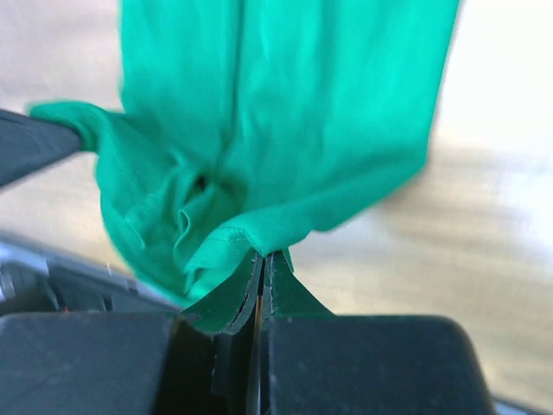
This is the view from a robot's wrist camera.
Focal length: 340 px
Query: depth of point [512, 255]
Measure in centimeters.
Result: 18.4 centimeters.
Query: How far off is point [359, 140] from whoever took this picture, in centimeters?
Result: 19.8 centimeters.
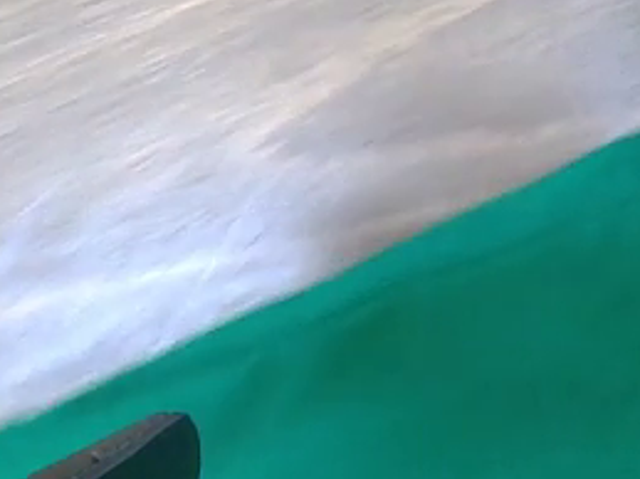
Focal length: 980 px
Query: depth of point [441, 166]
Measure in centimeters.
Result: 18.7 centimeters.
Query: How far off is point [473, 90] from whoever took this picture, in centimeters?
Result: 18.5 centimeters.
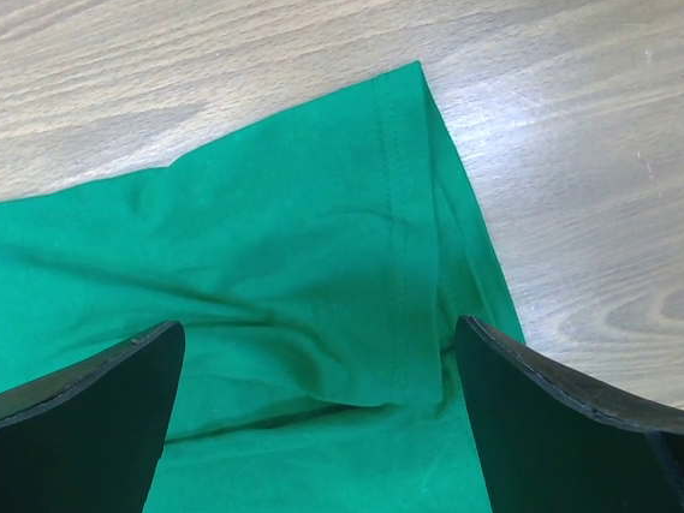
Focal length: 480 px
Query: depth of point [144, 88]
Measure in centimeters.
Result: 21.4 centimeters.
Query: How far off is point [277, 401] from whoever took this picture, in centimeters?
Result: 22.5 centimeters.
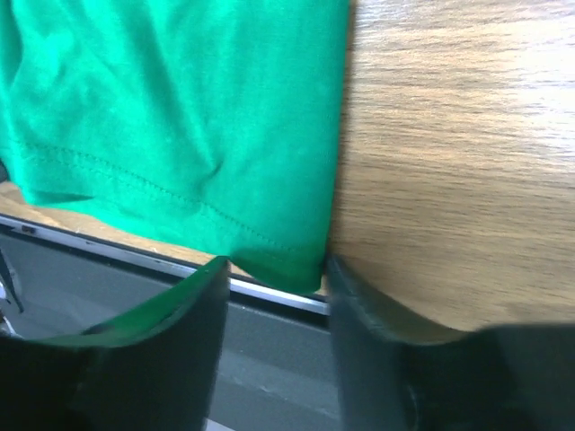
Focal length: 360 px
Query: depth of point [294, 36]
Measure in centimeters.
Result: 10.8 centimeters.
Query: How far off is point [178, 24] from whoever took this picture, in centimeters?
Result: 12.2 centimeters.
